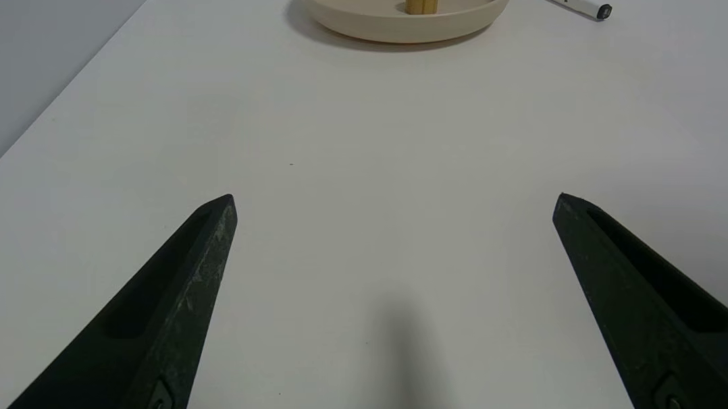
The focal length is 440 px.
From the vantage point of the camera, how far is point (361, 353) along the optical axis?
197 mm

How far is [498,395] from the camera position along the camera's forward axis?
182mm

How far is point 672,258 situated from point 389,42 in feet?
0.905

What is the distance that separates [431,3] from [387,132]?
0.196 meters

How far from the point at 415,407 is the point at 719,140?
278mm

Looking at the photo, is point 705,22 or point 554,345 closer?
point 554,345

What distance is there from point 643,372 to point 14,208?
33.3cm

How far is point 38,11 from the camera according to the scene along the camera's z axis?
1.134ft

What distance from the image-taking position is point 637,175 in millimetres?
274

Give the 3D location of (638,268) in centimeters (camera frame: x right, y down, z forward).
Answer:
(5.8, 1.4, 9.2)

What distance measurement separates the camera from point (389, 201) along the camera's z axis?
26.4 centimetres

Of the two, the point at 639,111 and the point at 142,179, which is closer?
the point at 142,179

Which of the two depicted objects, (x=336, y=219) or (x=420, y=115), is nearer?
(x=336, y=219)

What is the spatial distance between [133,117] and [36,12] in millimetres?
120

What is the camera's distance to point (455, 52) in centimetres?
39.3

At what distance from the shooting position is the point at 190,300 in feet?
0.279

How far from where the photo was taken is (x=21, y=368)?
19.5 centimetres

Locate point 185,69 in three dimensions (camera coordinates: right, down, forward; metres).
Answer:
(-0.161, -0.122, 0.389)

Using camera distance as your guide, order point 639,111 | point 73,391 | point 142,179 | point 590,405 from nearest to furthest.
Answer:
point 73,391, point 590,405, point 142,179, point 639,111

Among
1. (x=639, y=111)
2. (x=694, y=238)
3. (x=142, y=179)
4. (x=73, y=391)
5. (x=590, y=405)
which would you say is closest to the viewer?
(x=73, y=391)

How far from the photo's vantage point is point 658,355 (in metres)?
0.080

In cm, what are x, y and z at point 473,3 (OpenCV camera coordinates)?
(11.5, -21.1, 46.2)

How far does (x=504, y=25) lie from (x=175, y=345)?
440 mm
